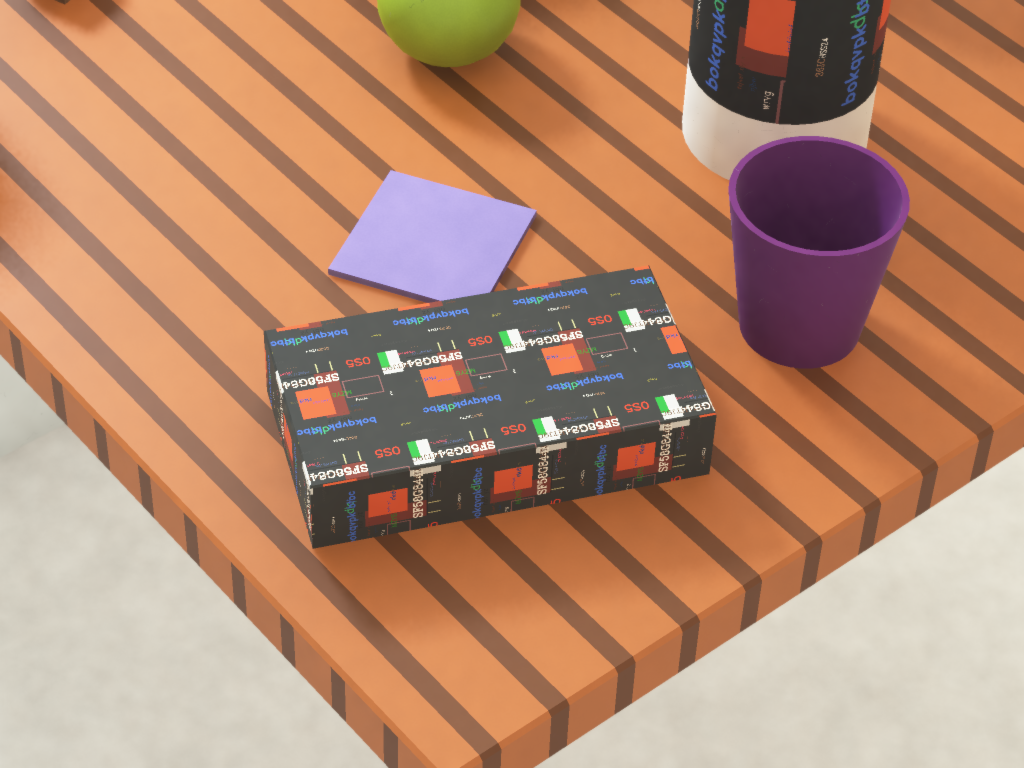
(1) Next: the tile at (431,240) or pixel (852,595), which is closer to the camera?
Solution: The tile at (431,240)
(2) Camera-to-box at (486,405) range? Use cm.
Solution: Approx. 104.2 centimeters
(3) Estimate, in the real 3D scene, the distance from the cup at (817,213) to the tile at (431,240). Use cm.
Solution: Approx. 17.3 centimeters
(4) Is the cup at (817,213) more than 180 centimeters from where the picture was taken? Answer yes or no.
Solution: No
